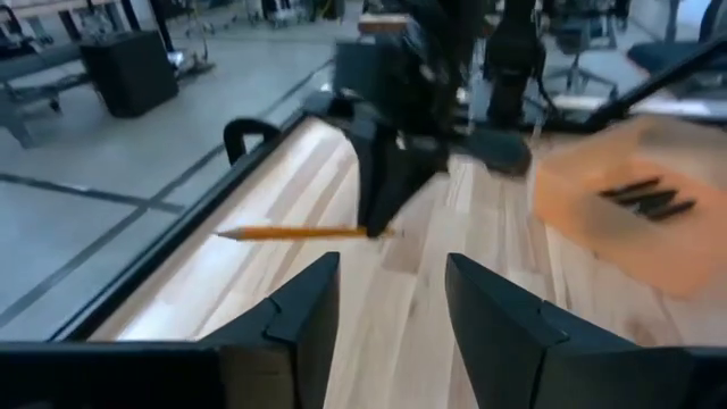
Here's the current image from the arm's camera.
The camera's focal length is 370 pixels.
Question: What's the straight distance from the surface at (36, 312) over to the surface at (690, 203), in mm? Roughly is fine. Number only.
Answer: 2112

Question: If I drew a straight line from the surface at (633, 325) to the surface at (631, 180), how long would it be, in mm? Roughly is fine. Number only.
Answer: 263

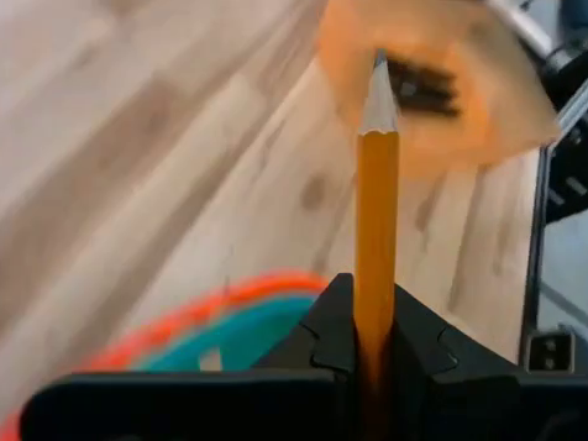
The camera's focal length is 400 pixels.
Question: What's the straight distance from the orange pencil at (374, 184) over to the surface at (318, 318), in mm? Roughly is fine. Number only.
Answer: 27

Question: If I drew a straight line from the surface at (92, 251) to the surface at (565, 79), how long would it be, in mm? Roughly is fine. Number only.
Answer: 622

